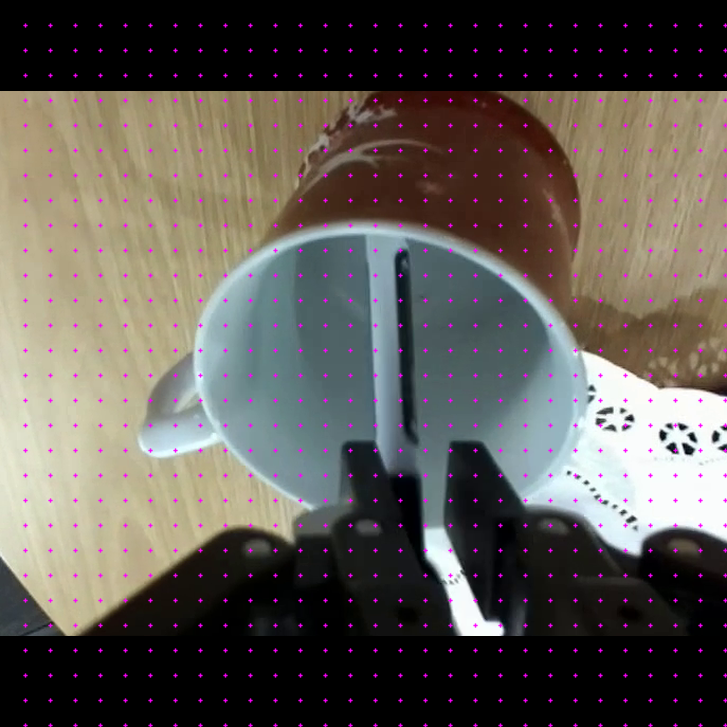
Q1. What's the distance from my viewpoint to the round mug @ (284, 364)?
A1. Depth: 9.2 inches.

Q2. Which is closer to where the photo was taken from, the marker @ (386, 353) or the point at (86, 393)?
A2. That's the marker @ (386, 353).

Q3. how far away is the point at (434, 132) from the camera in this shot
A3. 8.2 inches, roughly.

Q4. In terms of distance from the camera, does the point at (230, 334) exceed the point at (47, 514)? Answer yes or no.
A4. no

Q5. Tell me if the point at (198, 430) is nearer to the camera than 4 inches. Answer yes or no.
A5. no

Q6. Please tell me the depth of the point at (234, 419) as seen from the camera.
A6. Around 8.2 inches.

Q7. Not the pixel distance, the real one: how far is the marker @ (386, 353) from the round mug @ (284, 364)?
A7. Somewhere around 2.6 inches.

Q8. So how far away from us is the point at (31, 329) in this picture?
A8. Roughly 12.7 inches.

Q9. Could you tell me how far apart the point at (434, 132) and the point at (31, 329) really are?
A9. 8.0 inches

